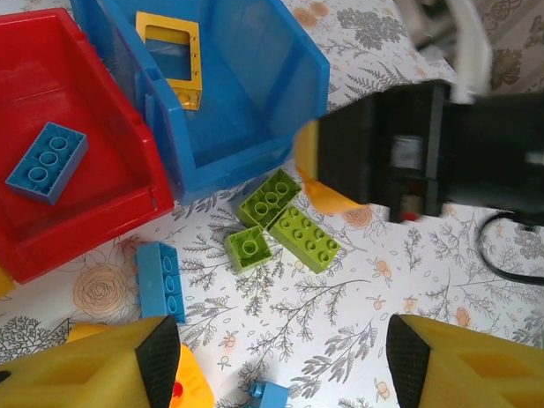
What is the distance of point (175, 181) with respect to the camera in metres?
0.28

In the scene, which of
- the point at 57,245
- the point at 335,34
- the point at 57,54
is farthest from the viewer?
the point at 335,34

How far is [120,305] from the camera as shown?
0.27m

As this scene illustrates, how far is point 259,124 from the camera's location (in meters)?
0.39

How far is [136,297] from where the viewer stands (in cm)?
27.8

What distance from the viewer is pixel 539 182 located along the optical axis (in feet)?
0.47

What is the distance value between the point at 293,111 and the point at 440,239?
9.06 inches

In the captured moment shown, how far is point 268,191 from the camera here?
0.34 meters

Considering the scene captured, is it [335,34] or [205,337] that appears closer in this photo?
[205,337]

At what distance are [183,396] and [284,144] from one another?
8.52 inches

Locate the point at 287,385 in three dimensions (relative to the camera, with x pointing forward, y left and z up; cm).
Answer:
(28.4, -1.3, -15.2)

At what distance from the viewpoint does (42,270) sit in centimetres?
23.9

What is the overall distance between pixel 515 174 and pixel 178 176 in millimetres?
216

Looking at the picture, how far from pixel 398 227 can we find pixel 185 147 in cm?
25.9

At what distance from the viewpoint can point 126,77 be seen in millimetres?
273

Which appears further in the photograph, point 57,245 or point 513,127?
point 57,245

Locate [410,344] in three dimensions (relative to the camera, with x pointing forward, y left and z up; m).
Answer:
(0.077, -0.032, -0.032)

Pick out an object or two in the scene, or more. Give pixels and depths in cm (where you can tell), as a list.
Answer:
- orange brick [326, 195]
- blue brick [160, 279]: 25.5 cm
- red bin [80, 233]: 24.8 cm
